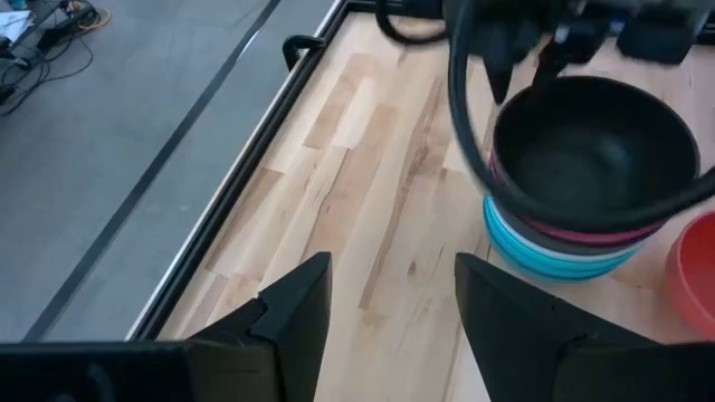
[request] If the camera had to face away from the red bowl near (690, 256), which way would it rotate, right or left?
1) left
2) right
[reply] 1
[request] Is the claim 'the black bowl near (597, 149) is not on the right side of the photo' correct?
1) yes
2) no
[reply] 2
[request] Suppose two grippers wait at opposite side edges of the image. Which one, left or right, has the longer reach to the black bowl near (597, 149)?
1) left
2) right
[reply] 1
